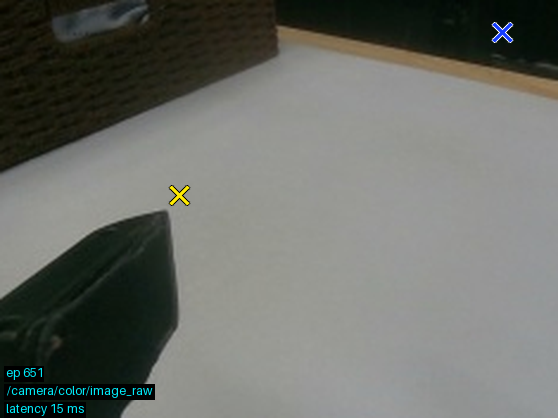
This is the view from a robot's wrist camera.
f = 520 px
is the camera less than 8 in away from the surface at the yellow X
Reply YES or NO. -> NO
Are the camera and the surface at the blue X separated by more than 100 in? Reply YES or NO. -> NO
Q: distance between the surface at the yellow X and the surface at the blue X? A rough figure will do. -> approx. 74 in
